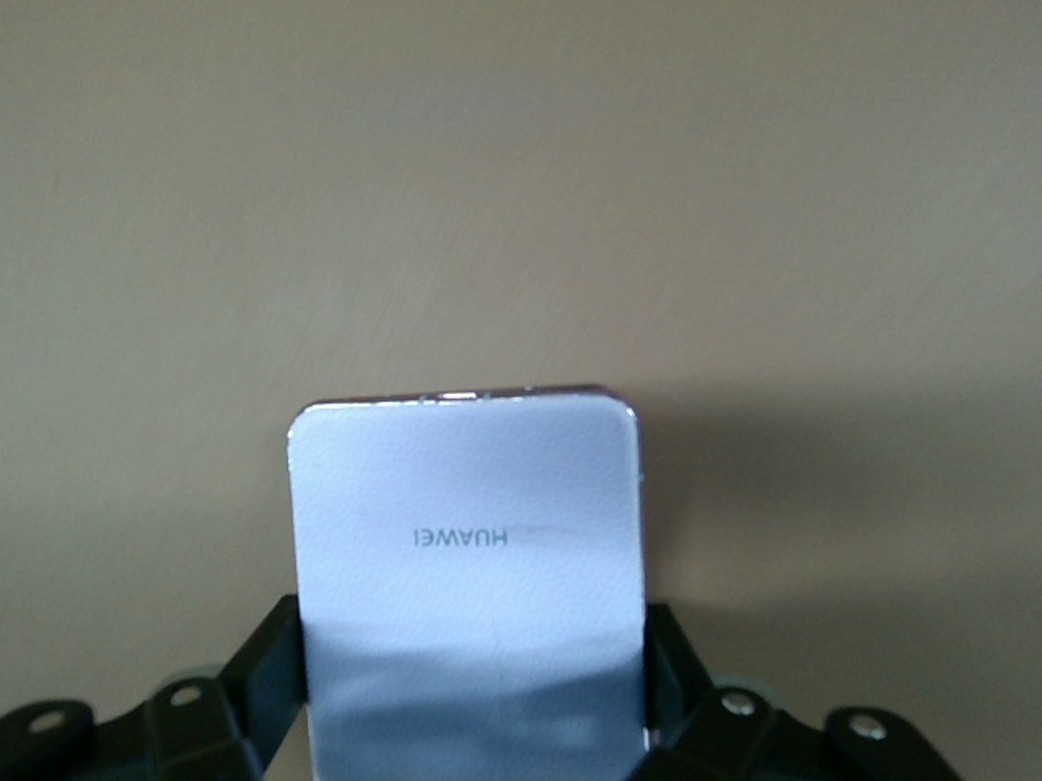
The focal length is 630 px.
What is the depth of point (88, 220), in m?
0.167
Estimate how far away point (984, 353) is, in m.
0.147
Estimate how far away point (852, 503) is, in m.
0.150
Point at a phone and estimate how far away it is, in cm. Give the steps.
Pixel: (468, 519)
Endpoints: (300, 592), (644, 582)
Size in the image = √((644 - 300)² + (592 - 582)²) = 344 px
Real size ≈ 7.3 cm
Depth = focal length · real size / size in the image = 630 · 7.3 / 344 = 13.4 cm
